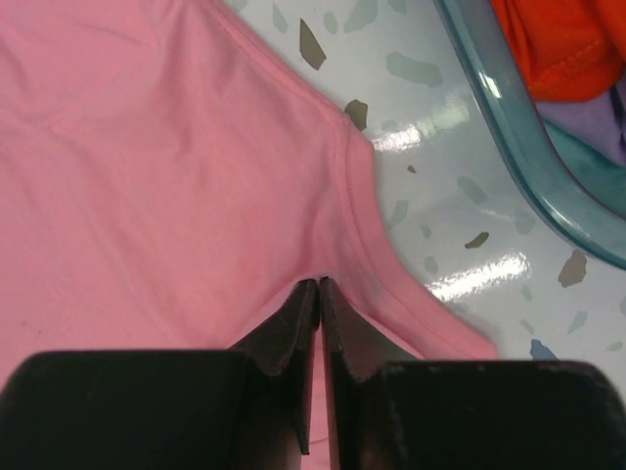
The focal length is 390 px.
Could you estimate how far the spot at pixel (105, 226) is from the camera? About 241 millimeters
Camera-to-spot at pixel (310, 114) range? About 211 millimeters
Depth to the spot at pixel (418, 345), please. About 228 millimeters
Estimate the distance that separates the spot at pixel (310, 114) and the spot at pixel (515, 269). About 143 millimeters
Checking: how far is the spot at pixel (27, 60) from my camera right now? About 229 millimeters
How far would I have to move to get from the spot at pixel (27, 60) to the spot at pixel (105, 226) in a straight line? About 108 millimeters
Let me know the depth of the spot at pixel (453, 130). About 205 millimeters
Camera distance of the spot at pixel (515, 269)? About 213 millimeters
